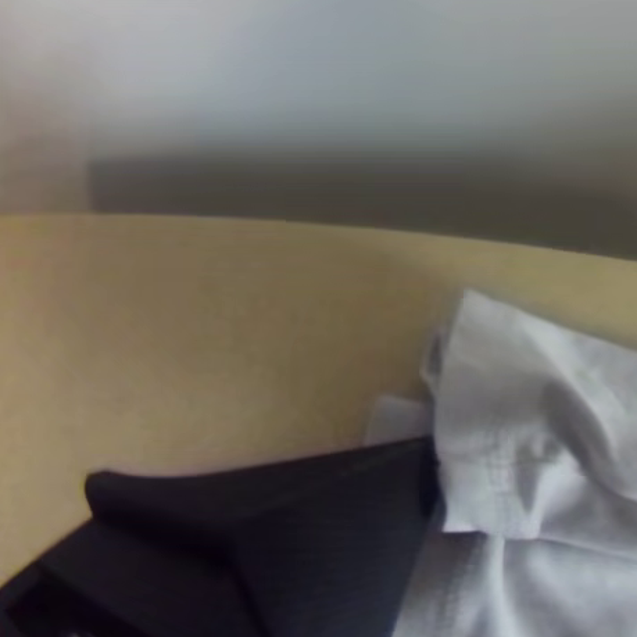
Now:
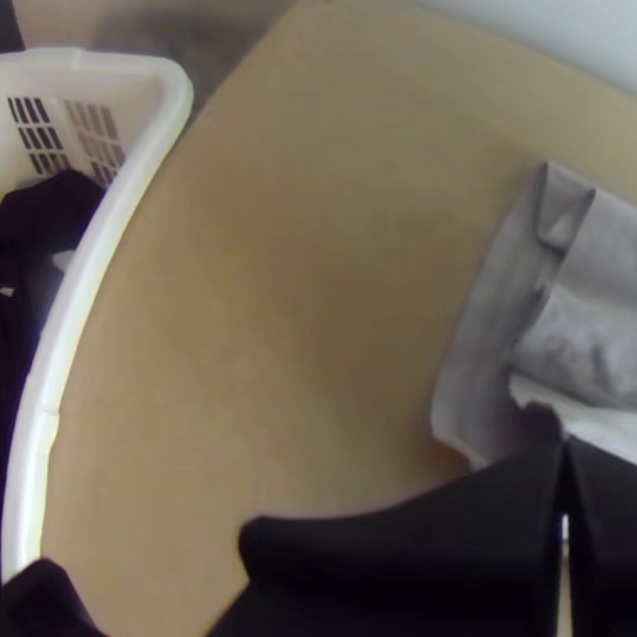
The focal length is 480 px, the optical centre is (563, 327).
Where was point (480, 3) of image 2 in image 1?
[240, 121]
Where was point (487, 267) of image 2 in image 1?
out of view
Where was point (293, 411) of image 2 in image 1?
out of view
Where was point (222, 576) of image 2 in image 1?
out of view
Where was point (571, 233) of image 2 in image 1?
out of view
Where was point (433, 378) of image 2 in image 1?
out of view
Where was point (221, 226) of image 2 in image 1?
out of view
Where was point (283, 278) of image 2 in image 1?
out of view
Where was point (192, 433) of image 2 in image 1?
out of view
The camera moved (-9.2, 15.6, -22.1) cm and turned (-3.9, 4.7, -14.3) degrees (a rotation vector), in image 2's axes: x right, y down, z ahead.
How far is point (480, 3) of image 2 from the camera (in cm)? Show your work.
Match in image 1: (240, 121)
Lens distortion: too large to triangulate
Estimated depth ≈ 42.5 cm
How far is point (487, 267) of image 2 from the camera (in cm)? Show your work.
Match in image 1: out of view, so can't triangulate
Estimated depth ≈ 27.9 cm
